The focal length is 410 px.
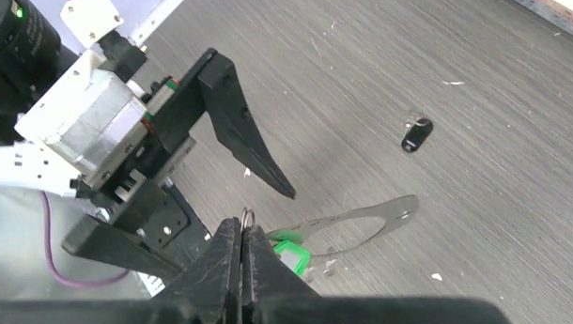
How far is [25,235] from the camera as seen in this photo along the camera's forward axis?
672 millimetres

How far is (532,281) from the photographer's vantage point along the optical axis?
0.459 metres

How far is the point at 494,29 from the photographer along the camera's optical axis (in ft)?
1.772

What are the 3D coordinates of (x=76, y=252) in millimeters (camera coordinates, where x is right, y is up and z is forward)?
(-110, -47, 202)

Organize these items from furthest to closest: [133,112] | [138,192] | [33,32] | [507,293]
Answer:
[507,293], [138,192], [33,32], [133,112]

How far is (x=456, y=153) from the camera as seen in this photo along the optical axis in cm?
51.5

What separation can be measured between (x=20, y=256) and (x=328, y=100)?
1.927 ft

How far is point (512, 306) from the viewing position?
18.00 inches

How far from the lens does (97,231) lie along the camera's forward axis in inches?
8.17

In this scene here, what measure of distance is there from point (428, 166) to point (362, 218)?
0.103 metres

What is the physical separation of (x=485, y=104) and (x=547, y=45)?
0.321ft

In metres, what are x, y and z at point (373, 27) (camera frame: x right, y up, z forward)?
(0.119, 0.187, 0.588)

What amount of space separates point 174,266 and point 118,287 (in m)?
0.398

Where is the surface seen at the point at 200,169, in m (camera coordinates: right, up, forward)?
(-0.131, -0.012, 0.609)

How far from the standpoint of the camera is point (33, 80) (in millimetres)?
222

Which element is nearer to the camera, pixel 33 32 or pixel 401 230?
pixel 33 32

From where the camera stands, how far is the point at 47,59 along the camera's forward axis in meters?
0.225

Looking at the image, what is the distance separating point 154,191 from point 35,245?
533 mm

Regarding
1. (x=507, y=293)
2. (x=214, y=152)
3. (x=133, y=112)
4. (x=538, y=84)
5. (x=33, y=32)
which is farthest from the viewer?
(x=214, y=152)

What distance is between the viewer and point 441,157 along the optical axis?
1.700 ft

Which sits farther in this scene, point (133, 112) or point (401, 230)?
point (401, 230)

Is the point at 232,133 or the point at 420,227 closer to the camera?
the point at 232,133

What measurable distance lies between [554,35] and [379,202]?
0.286 meters
